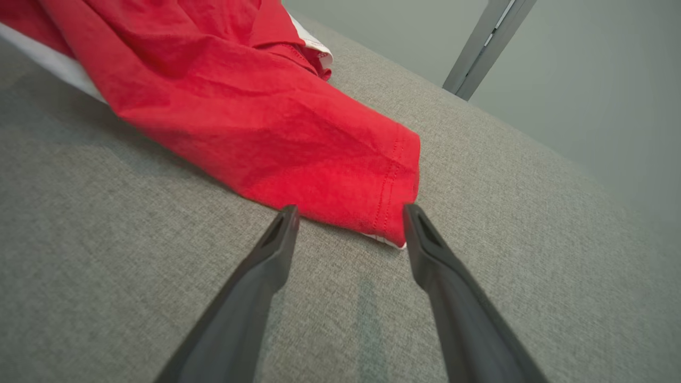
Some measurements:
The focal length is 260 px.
The stitched leg hem at (x=394, y=181) sits 147 mm from the camera.
Pixel (x=493, y=153) sits 239 mm from the camera.
Pixel (x=76, y=312) sits 100 mm from the camera.
Pixel (x=383, y=166) sits 147 mm from the camera.
Pixel (x=66, y=152) sits 135 mm from the camera.
Pixel (x=53, y=306) sits 99 mm from the camera.
